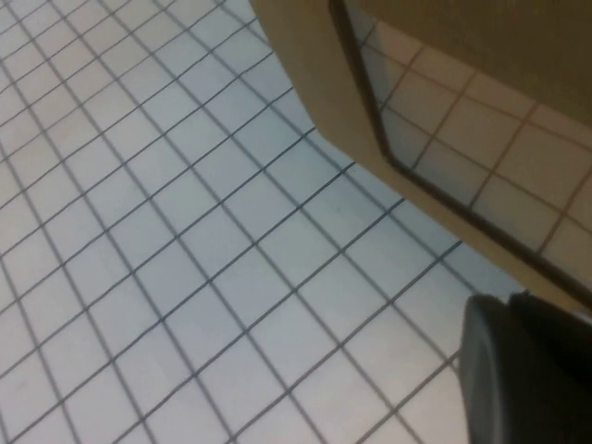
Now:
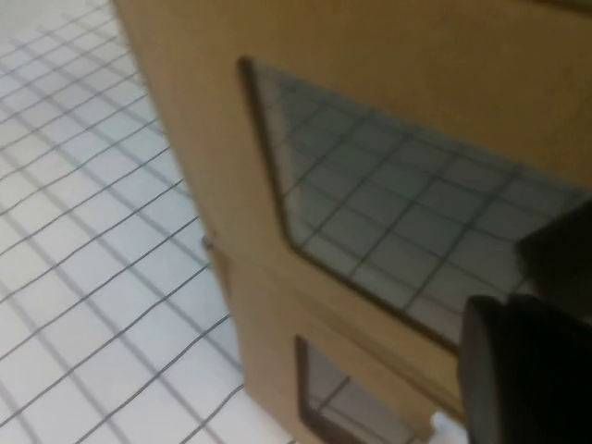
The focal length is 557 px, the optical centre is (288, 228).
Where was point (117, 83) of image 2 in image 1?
out of view
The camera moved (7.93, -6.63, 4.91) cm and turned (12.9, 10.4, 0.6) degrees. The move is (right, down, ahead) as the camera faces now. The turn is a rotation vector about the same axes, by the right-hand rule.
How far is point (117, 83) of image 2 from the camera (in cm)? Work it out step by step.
Same point in image 1: out of view, so can't triangulate
Depth ≈ 67.8 cm
